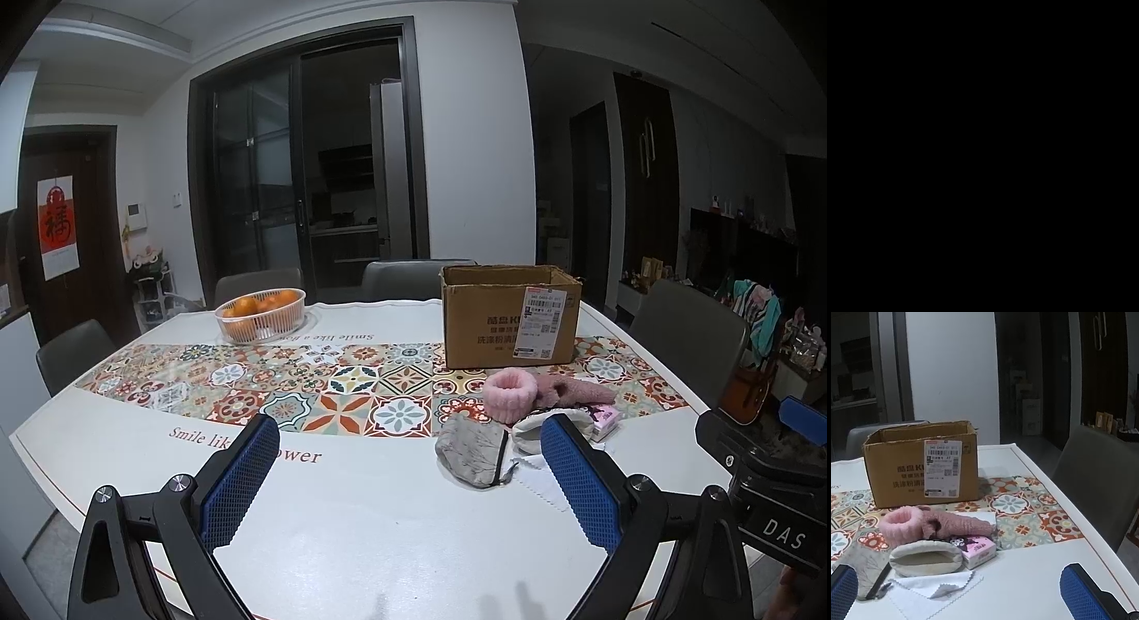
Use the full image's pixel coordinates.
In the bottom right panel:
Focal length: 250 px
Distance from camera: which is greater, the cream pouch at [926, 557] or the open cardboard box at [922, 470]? Looks like the open cardboard box.
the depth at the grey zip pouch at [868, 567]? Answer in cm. 34.9 cm from the camera.
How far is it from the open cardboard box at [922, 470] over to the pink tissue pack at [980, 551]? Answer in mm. I get 220 mm.
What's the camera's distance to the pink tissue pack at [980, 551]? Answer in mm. It's roughly 354 mm from the lens.
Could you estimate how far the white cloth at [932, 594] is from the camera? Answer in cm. It's about 30.9 cm away.
